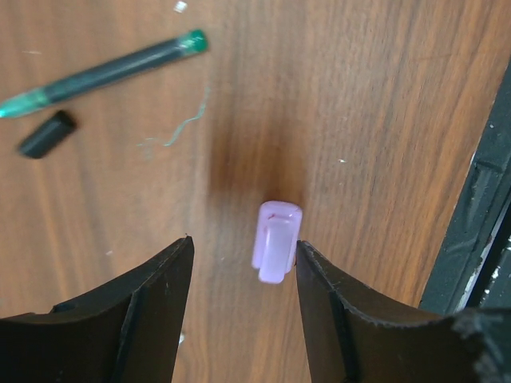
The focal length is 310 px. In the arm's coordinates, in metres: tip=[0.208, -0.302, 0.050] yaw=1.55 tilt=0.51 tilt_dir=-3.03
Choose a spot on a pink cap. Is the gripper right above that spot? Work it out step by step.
Pink cap: at (279, 221)
Going straight down, the gripper lands at: (250, 215)
Error right in the image: about 0.017 m
Error up in the image: about 0.003 m
Image right, in the arm's axes = (cos(yaw), sin(yaw)) = (cos(1.55), sin(1.55)) = (0.021, 1.000)
Image up, in the arm's axes = (-sin(yaw), cos(yaw)) = (-1.000, 0.021)
Move = error right * image right + error up * image up = 0.017 * (0.021, 1.000) + 0.003 * (-1.000, 0.021) = (-0.003, 0.017) m
Goal = tip + move = (0.208, -0.302) + (-0.003, 0.017) = (0.205, -0.285) m
Length of the move = sqrt((-0.003)^2 + 0.017^2) = 0.017 m
Lined up (within 0.02 m)? 0.017 < 0.02, so yes
